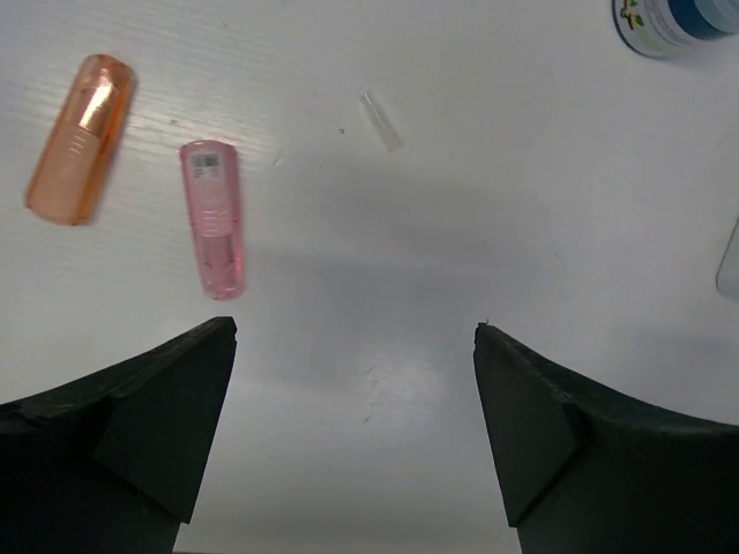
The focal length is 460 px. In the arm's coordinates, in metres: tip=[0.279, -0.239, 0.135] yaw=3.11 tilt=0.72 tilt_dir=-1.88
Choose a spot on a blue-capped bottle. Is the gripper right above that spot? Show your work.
Blue-capped bottle: pixel (658, 28)
Going straight down, the gripper lands at: (311, 269)
Gap right in the picture ≈ 0.185 m
Gap up in the picture ≈ 0.134 m
Picture right, in the arm's axes = (cos(yaw), sin(yaw)) = (cos(3.11), sin(3.11)) = (-1.000, 0.032)
Picture up, in the arm's axes = (-sin(yaw), cos(yaw)) = (-0.032, -1.000)
Move = gap right × picture right + gap up × picture up = 0.185 × (-1.000, 0.032) + 0.134 × (-0.032, -1.000) = (-0.189, -0.128) m
New position = tip + move = (0.279, -0.239) + (-0.189, -0.128) = (0.090, -0.367) m
Distance to move = √((-0.189)² + (-0.128)²) = 0.228 m
Lined up (within 0.02 m)? 0.228 ≥ 0.02, so no
